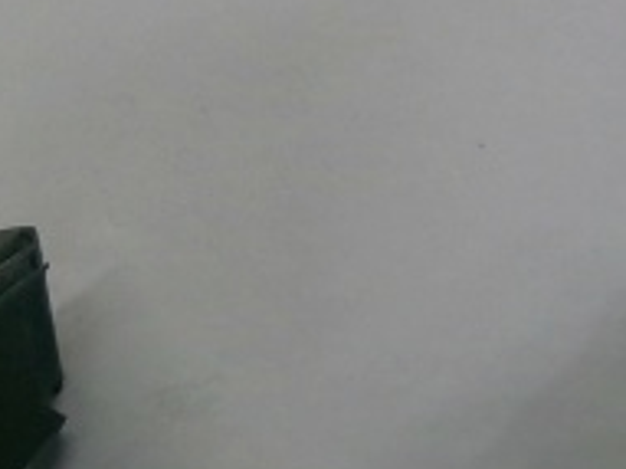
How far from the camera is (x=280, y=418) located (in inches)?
3.47

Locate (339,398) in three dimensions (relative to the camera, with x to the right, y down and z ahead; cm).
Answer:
(0.3, 2.1, 8.9)

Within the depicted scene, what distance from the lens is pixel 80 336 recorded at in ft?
0.293

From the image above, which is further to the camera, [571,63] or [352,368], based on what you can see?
[571,63]

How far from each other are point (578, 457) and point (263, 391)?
0.132ft

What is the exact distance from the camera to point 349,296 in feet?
0.311

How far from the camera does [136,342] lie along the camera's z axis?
9.3cm

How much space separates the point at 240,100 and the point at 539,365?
58 mm

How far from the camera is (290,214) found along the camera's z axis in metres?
0.101

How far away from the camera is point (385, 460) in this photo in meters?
0.085

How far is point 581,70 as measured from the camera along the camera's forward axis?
0.112 meters

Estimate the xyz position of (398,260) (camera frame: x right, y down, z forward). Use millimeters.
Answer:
(12, 4, 97)

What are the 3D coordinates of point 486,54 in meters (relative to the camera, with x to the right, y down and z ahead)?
(0.028, -0.029, 0.113)

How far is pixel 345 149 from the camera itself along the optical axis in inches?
4.16

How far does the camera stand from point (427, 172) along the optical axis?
10.4 cm

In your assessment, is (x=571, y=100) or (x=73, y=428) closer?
(x=73, y=428)

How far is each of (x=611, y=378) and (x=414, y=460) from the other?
0.093 feet

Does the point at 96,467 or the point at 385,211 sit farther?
the point at 385,211

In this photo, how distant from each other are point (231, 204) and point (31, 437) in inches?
1.59
